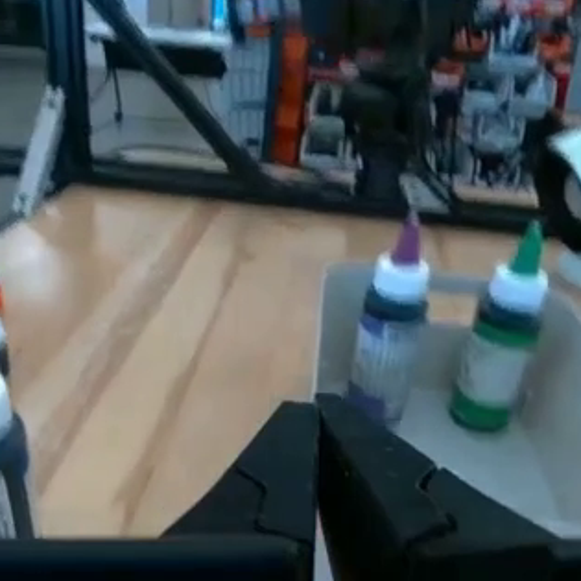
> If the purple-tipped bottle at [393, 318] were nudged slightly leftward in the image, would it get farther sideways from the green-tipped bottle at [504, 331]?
yes
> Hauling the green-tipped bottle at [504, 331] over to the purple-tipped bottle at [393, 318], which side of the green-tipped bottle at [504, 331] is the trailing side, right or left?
right
